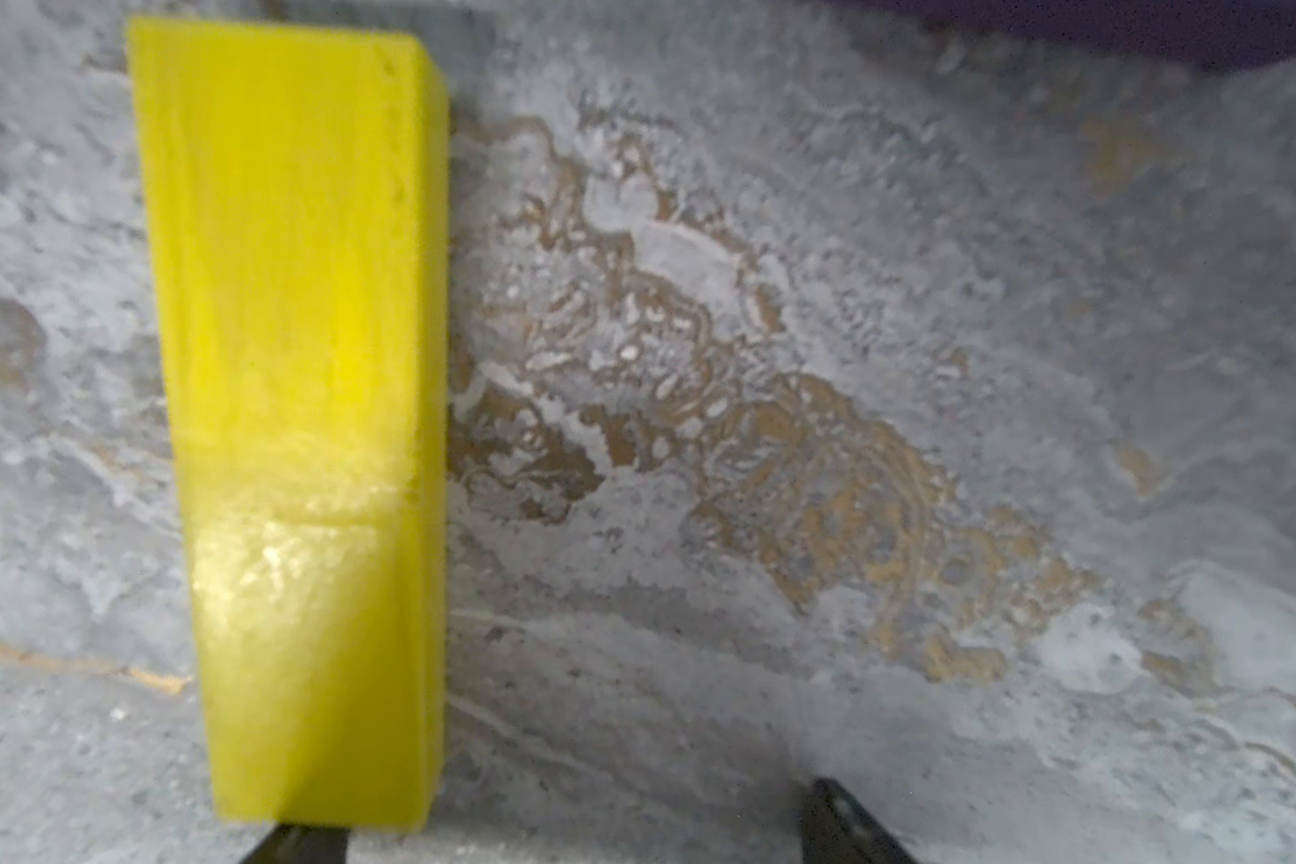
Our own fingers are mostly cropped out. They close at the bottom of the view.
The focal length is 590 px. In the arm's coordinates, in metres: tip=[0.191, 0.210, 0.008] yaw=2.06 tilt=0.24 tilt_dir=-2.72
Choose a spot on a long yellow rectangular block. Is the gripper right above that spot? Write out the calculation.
Long yellow rectangular block: at (302, 404)
Where the gripper would land: (585, 803)
Error right in the picture ≈ -0.033 m
Error up in the picture ≈ 0.064 m
Picture right, in the arm's axes = (cos(yaw), sin(yaw)) = (cos(2.06), sin(2.06)) = (-0.470, 0.883)
Picture up, in the arm's axes = (-sin(yaw), cos(yaw)) = (-0.883, -0.470)
Move = error right · picture right + error up · picture up = -0.033 · (-0.470, 0.883) + 0.064 · (-0.883, -0.470) = (-0.041, -0.059) m
New position = tip + move = (0.191, 0.210) + (-0.041, -0.059) = (0.150, 0.151) m
Length of the move = √((-0.041)² + (-0.059)²) = 0.072 m
Lined up (within 0.02 m)? 0.072 ≥ 0.02, so no
